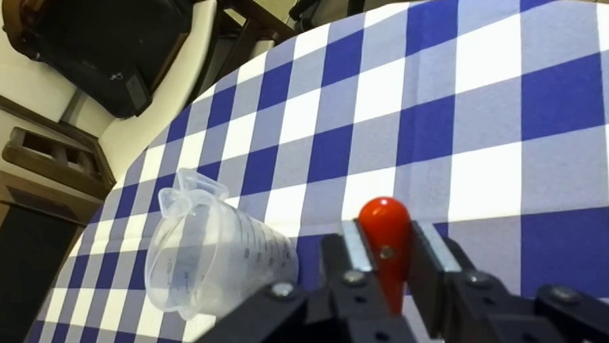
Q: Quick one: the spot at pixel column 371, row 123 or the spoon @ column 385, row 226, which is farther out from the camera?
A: The spot at pixel column 371, row 123 is farther.
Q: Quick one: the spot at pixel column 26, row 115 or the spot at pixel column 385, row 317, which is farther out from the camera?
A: The spot at pixel column 26, row 115 is farther.
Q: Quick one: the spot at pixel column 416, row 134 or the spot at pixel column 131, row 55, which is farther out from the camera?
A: The spot at pixel column 131, row 55 is farther.
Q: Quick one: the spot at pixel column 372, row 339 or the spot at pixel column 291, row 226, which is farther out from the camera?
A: The spot at pixel column 291, row 226 is farther.
